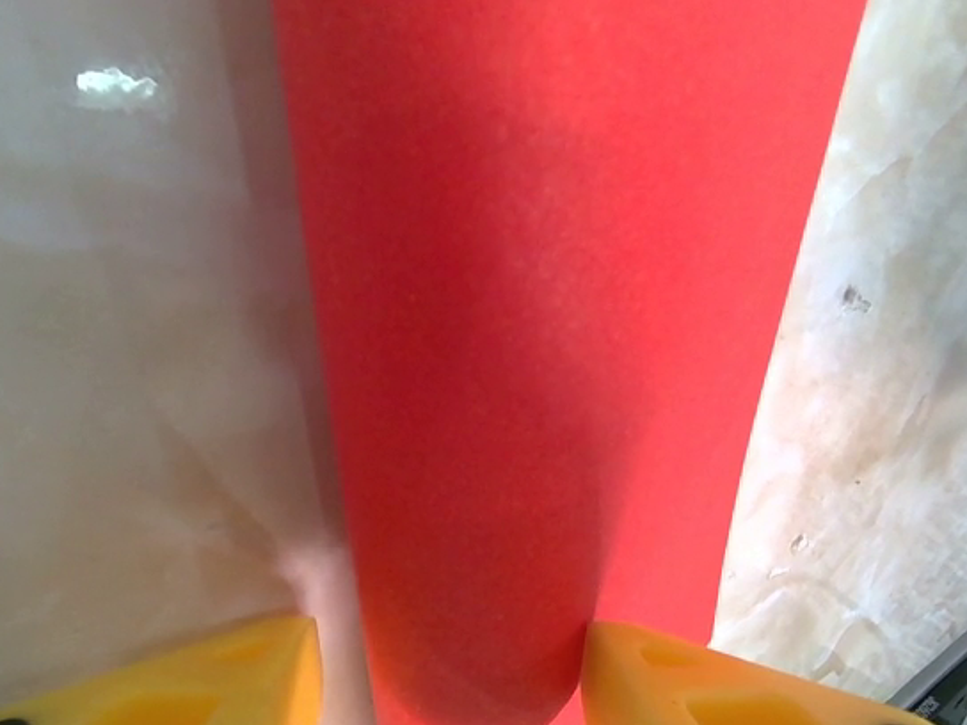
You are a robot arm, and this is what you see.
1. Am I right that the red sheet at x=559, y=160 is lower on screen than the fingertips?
no
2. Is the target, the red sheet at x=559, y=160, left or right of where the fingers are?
right
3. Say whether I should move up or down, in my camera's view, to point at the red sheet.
up
